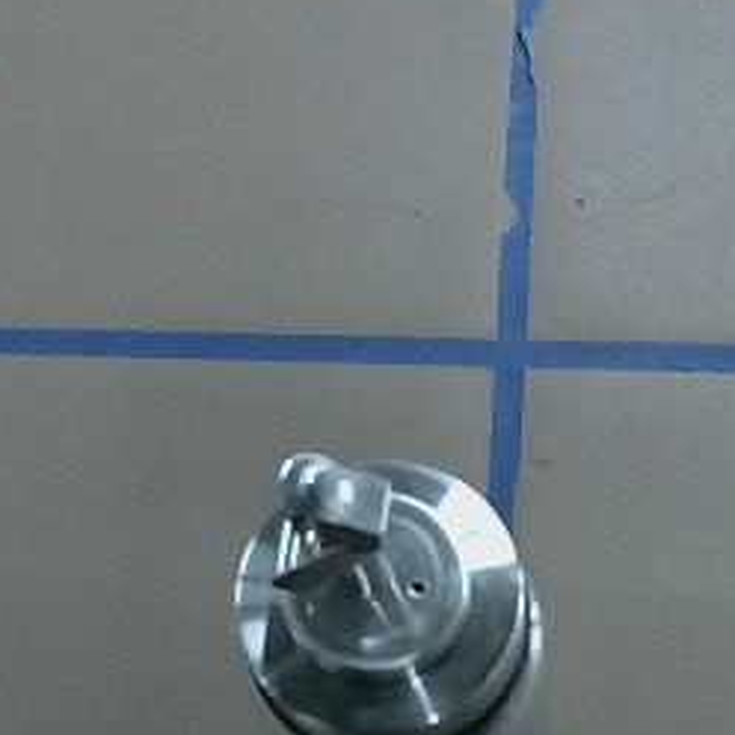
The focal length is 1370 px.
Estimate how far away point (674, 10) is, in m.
0.488
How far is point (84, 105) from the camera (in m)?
0.494
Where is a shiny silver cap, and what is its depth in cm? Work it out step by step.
Position in the image: (380, 594)
Edge pixels: (234, 598), (526, 625)
Size in the image = √((526 - 234)² + (625 - 598)²) = 293 px
Real size ≈ 5.2 cm
Depth = focal length × real size / size in the image = 1370 × 5.2 / 293 = 24.3 cm
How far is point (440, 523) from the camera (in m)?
0.239
